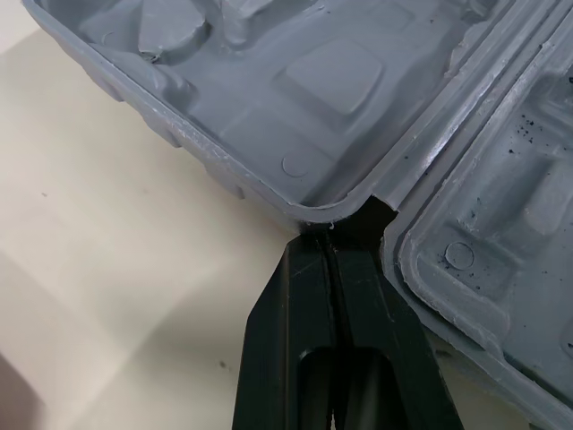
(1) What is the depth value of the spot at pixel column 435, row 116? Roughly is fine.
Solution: Somewhere near 93 mm.
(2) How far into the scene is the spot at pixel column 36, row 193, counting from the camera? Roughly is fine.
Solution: 122 mm.
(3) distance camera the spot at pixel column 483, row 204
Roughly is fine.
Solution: Somewhere near 114 mm.
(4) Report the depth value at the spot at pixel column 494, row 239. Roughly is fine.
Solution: Maybe 114 mm.
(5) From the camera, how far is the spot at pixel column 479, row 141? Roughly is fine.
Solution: 95 mm.
